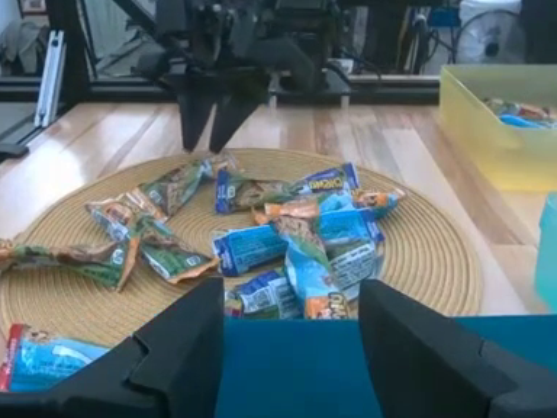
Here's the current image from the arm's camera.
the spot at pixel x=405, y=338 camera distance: 81 mm
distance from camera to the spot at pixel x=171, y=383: 61 mm
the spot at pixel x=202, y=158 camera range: 502 mm
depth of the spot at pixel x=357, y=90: 738 mm
